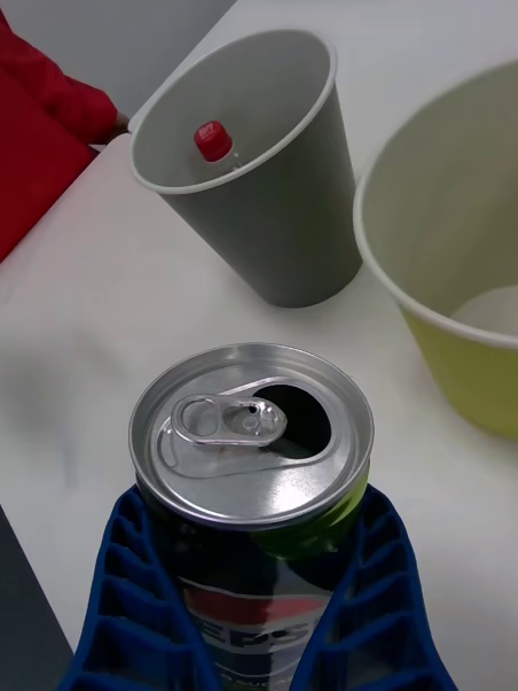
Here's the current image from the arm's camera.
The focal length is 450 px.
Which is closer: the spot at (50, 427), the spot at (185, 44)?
The spot at (50, 427).
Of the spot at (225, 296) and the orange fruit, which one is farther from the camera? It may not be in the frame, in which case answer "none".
none
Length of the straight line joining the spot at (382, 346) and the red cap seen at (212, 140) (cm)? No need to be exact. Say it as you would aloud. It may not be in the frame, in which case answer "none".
Twenty-six centimetres.
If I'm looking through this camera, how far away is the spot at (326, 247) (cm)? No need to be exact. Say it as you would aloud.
Forty-six centimetres.
